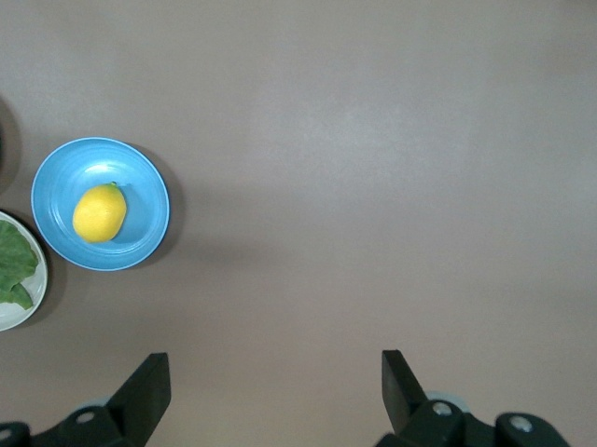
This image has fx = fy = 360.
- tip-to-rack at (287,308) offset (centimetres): Not visible.
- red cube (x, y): Not visible.
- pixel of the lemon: (98,213)
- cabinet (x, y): Not in view.
